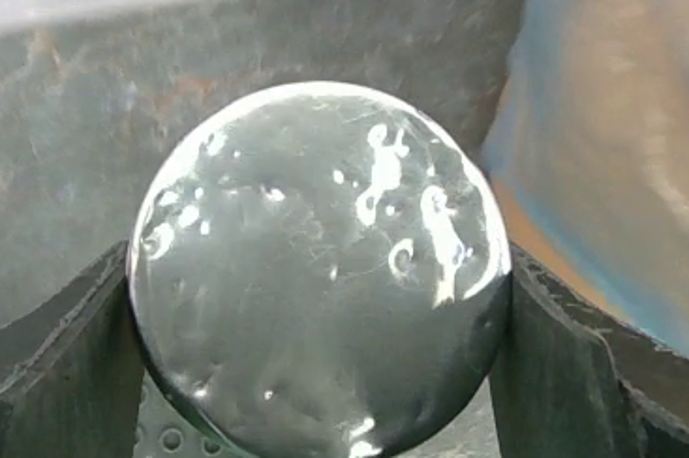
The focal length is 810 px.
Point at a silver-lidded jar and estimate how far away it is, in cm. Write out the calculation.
Pixel: (321, 259)
Edges: (128, 275), (507, 275)
Size in pixels = 507 − 128 = 379 px
Physical size ≈ 5.5 cm
Depth = focal length × physical size ÷ size in pixels = 810 × 5.5 ÷ 379 = 11.8 cm
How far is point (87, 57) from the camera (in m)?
0.373
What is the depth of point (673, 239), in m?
0.189
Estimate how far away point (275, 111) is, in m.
0.121
